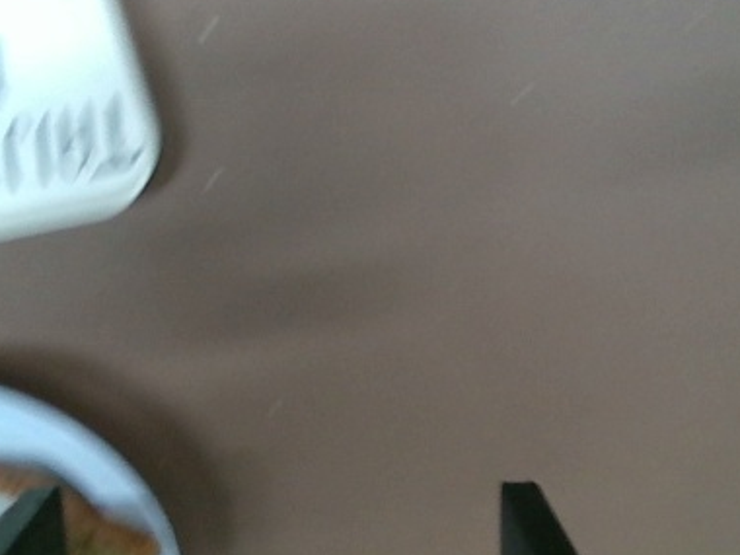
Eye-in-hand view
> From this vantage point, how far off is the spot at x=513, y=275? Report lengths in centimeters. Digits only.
34.7
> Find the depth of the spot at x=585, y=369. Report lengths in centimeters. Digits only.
36.4
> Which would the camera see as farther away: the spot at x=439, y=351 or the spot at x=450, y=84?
spot at x=439, y=351
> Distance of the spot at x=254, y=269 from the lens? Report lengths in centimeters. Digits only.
35.5
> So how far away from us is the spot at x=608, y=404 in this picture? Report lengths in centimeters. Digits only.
37.1
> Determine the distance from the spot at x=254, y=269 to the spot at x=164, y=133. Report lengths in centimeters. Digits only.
7.5
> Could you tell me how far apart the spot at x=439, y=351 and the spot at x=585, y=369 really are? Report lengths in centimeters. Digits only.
6.9
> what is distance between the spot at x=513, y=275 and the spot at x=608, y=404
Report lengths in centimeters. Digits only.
8.2
